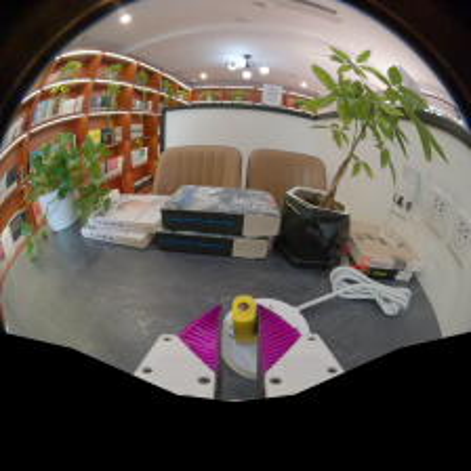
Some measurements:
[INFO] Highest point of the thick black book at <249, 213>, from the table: 8.5 centimeters
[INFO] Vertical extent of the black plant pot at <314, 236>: 11.3 centimeters
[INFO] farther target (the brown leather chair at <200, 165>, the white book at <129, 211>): the brown leather chair
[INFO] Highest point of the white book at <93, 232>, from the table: 2.3 centimeters
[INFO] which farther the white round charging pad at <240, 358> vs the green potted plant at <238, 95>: the green potted plant
